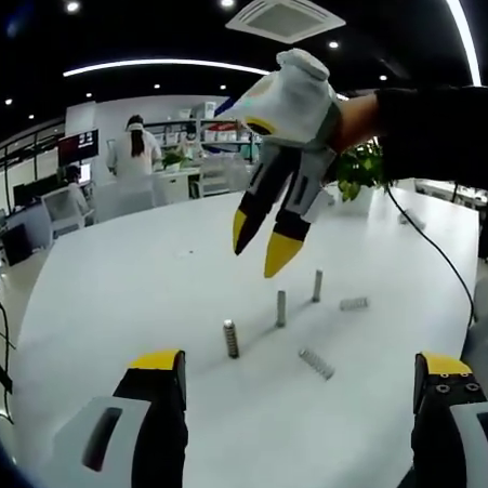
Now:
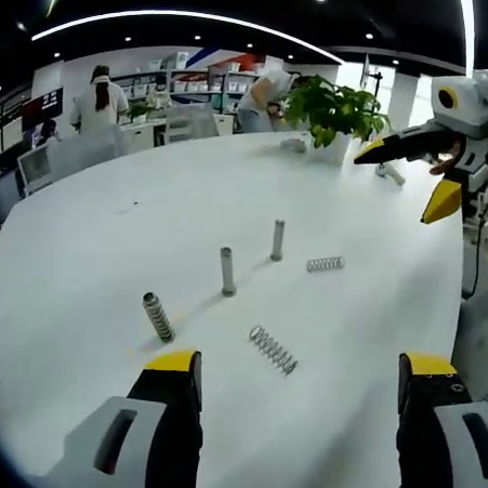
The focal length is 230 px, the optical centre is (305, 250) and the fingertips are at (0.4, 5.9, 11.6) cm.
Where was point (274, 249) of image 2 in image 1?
[314, 293]
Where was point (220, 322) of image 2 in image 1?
[275, 345]
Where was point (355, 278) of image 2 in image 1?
[381, 314]
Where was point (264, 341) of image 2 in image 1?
[310, 357]
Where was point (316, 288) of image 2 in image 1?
[349, 322]
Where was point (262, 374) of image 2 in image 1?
[308, 382]
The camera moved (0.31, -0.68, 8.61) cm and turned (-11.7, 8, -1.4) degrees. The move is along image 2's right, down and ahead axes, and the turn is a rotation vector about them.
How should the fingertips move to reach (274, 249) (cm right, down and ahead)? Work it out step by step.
Same point in image 1: (314, 293)
Lens distortion: small
Corrected for the turn = (314, 293) rotated by (11.7, -8, 1.4) degrees = (281, 245)
Parallax in x = 281 - 274 = 7 px, too small to triangulate
Depth by eye: about 30.0 cm
Right of the camera = (x - centre x) * depth / focal length = (274 - 305) * 30.0 / 230 = -4.0 cm
Down from the camera = (y - centre y) * depth / focal length = (249 - 250) * 30.0 / 230 = -0.1 cm
Offset = (right, down, depth) - fingertips = (-4.0, -0.1, 30.0) - (0.4, 5.9, 11.6) = (-4.4, -6.0, 18.4) cm
Between the fingers? no
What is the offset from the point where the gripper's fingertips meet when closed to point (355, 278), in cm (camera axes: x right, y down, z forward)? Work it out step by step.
Same point in image 1: (381, 314)
Lens distortion: too large to triangulate
Depth by eye: about 30.1 cm
Right of the camera: about 6.7 cm
Down from the camera: about 3.8 cm
Offset = (right, down, depth) - fingertips = (6.7, 3.8, 30.1) - (0.4, 5.9, 11.6) = (6.3, -2.1, 18.5) cm
Between the fingers? no
